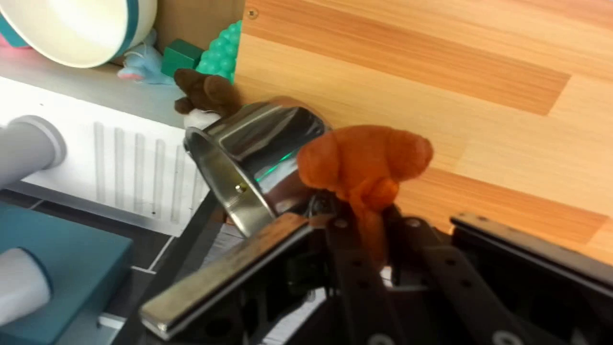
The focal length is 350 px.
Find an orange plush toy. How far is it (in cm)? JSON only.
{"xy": [356, 162], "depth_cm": 14.2}
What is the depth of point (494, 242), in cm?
11.3
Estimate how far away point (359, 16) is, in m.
0.248
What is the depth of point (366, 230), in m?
0.134
